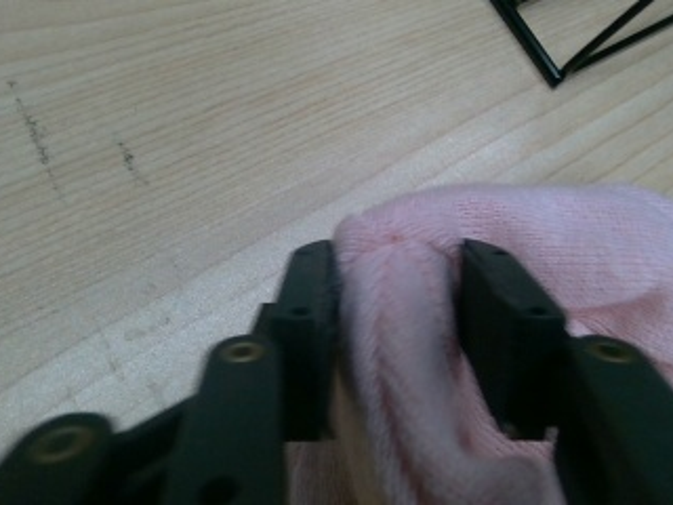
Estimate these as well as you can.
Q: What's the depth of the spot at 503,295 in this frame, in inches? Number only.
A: 3.1
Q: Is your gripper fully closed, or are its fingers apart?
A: Its fingers are apart, around some fabric.
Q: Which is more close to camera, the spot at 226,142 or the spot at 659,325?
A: spot at 659,325
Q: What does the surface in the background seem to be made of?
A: It seems to be made of pale wood, or something with a wood-grain finish.
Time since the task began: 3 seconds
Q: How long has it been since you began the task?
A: It has been 3 seconds since the task began.
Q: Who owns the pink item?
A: I can't tell from the photo.
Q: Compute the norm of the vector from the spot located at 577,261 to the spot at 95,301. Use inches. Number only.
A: 5.0
